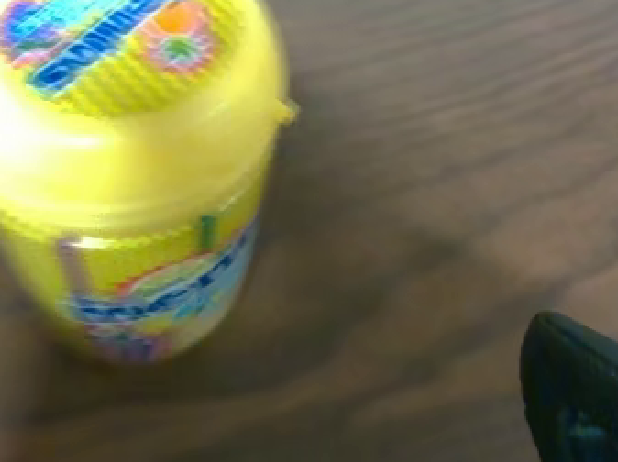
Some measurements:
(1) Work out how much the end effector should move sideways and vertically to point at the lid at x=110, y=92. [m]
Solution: Left by 0.016m, then up by 0.044m.
